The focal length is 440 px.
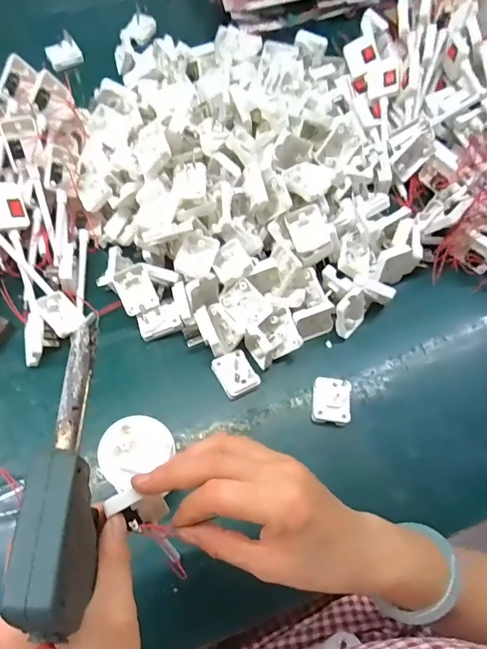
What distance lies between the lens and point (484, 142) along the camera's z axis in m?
0.610

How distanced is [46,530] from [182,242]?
356 mm

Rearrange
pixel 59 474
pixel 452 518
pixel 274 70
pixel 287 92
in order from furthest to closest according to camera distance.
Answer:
1. pixel 274 70
2. pixel 287 92
3. pixel 452 518
4. pixel 59 474

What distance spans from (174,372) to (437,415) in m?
0.280

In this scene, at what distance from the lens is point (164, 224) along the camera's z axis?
486 mm

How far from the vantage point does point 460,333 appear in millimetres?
540

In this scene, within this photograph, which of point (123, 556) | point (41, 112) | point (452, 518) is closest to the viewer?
point (123, 556)

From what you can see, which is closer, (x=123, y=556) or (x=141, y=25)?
(x=123, y=556)

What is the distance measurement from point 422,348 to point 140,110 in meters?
0.425

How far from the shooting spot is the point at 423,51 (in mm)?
675

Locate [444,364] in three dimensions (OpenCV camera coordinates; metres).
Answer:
(0.218, 0.051, 0.515)

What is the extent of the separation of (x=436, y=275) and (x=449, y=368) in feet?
0.369

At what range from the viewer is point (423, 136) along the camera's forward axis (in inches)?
24.51

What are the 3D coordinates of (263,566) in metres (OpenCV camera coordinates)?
(0.012, 0.145, 0.247)

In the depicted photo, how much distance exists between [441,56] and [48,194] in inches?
21.46

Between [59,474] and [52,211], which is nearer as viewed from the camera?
[59,474]

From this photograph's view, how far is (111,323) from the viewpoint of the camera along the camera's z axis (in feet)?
1.613

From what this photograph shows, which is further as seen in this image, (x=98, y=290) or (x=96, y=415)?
(x=98, y=290)

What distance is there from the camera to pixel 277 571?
246 mm

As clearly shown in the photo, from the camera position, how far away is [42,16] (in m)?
0.830

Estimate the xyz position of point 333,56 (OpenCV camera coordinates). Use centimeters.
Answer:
(12.1, -37.0, 72.3)

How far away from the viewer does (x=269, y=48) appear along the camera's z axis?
0.693m

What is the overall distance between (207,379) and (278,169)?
25.1 centimetres
